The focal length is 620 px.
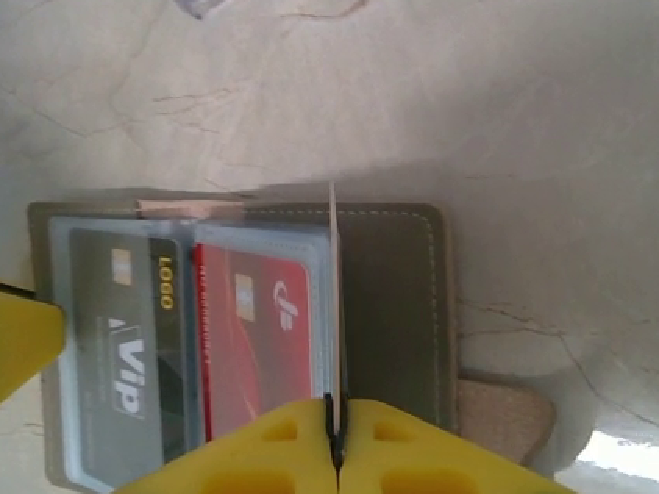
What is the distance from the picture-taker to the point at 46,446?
9.33 inches

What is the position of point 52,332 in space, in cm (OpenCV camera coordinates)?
(-9.0, 2.7, 20.0)

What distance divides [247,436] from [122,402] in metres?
0.133

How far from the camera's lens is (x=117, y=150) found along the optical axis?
0.199 metres

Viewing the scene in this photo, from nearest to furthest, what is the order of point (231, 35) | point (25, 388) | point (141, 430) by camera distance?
point (231, 35), point (141, 430), point (25, 388)

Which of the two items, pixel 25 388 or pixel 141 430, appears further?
pixel 25 388

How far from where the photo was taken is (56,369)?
21.8cm

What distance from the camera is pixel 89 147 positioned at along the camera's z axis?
8.13 inches

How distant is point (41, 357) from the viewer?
0.194 metres

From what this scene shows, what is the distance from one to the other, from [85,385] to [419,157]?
138 millimetres

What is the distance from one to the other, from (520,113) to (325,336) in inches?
2.60

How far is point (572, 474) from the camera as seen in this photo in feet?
0.446

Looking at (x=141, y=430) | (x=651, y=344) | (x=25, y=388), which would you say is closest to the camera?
(x=651, y=344)

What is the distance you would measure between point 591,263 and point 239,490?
3.46 inches

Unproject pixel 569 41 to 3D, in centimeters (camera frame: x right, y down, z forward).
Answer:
(4.9, -4.2, 12.2)

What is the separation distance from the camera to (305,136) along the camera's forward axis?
6.29 inches

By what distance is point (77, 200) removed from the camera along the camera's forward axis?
214 mm

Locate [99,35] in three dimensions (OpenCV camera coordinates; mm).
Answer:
(-76, -70, 197)

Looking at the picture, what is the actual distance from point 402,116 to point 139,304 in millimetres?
97

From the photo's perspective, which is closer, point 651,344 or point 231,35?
point 651,344

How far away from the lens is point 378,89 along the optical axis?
0.147m

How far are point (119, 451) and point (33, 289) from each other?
7.4 cm

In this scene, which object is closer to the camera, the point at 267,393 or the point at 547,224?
the point at 547,224
